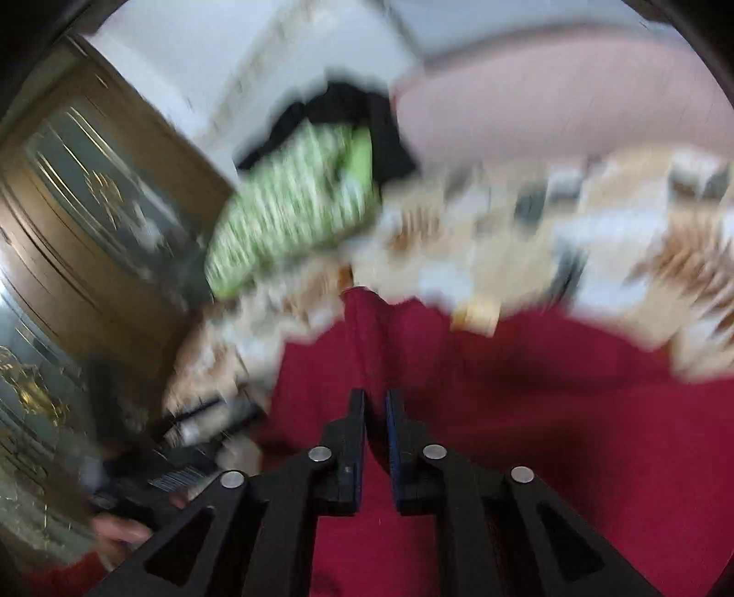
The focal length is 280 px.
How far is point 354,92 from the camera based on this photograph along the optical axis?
1.247 ft

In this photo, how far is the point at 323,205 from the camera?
1.315 feet

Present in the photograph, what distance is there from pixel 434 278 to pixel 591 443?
23.5 centimetres

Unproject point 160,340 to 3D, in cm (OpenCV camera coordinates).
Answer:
(-84.6, 6.2, 91.9)

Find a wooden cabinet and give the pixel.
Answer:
[83, 230]

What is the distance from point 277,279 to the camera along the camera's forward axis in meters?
0.535

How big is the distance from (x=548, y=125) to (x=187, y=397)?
2.619ft

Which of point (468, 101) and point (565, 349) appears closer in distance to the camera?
point (565, 349)

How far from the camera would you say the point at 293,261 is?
533 mm

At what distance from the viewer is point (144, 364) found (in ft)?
2.850

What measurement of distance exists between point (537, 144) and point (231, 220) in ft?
1.856

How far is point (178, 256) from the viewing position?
36.82 inches

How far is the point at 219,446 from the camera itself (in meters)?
0.155

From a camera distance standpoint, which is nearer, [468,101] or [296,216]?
[468,101]

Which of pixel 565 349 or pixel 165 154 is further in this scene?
pixel 165 154

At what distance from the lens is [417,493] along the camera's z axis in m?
0.065

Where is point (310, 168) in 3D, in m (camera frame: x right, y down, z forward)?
(-0.096, -0.254, 0.402)

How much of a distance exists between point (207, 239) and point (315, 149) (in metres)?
0.826
